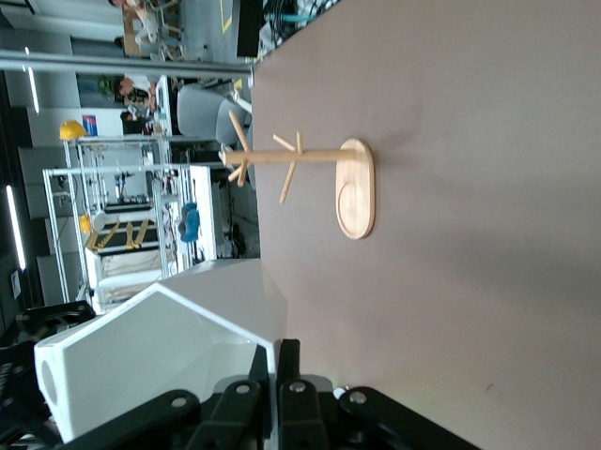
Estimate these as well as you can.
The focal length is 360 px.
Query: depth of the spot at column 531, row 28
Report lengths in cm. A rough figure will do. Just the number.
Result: 43
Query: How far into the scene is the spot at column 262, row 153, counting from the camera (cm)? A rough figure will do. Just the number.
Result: 69
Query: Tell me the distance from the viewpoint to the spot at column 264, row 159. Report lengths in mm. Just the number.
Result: 691
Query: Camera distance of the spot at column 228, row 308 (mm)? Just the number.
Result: 152
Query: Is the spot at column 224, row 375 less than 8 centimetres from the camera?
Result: no
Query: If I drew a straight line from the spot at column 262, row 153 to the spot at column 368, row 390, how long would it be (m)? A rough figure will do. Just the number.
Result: 0.62
